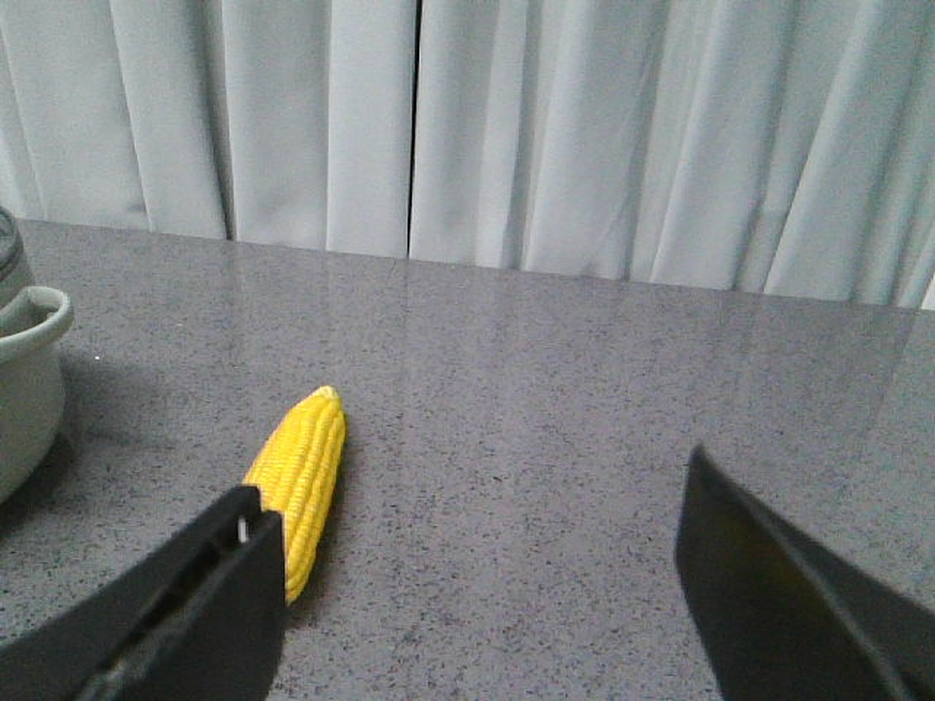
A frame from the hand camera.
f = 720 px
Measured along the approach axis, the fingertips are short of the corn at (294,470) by 9.4 in.
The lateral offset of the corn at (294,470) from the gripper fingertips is 3.8 in left.
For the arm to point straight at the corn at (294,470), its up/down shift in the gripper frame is 5.3 in down.
